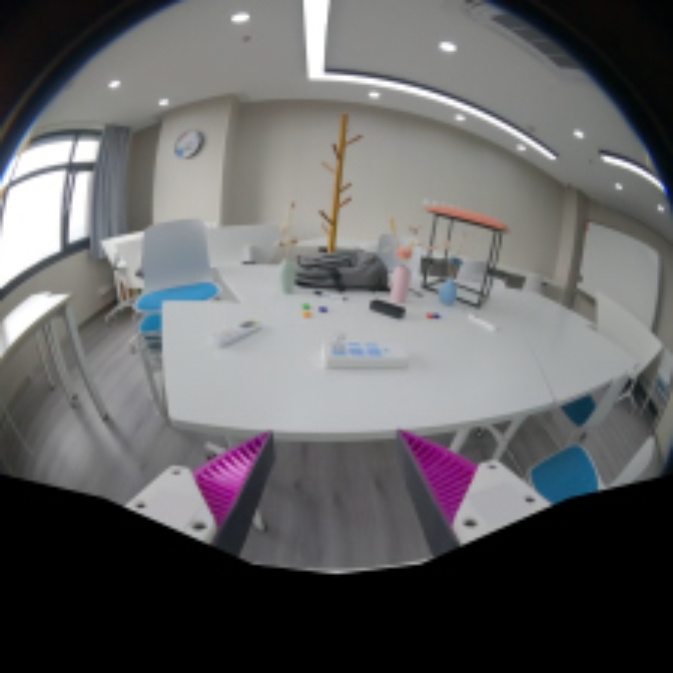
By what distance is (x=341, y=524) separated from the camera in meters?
0.934

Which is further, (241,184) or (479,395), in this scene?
(241,184)

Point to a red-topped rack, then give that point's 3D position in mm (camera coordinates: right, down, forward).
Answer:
(467,217), at (625, -565, 1059)

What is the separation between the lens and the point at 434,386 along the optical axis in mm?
594

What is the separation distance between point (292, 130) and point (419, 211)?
193.4cm

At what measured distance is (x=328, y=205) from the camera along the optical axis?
2938mm

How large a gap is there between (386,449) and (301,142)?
127.77 inches

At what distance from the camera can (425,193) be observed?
2951 millimetres

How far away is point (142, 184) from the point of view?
2.441m

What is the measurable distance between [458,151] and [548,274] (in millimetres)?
2859

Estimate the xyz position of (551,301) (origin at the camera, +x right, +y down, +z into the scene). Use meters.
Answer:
(1.911, -0.298, 1.732)

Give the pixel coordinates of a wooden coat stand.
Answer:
(341,181)

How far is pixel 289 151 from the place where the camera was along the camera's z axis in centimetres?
255.2

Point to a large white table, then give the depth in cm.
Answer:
[452,386], 59.4 cm

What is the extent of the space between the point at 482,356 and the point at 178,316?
102.8 centimetres

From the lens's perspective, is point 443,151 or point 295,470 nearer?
point 295,470

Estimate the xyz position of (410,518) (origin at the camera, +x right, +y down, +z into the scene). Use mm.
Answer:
(338, 845, 961)

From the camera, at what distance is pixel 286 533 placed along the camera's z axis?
86.7cm

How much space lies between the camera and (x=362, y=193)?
9.590 feet

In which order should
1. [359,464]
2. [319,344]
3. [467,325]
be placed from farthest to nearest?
1. [359,464]
2. [467,325]
3. [319,344]
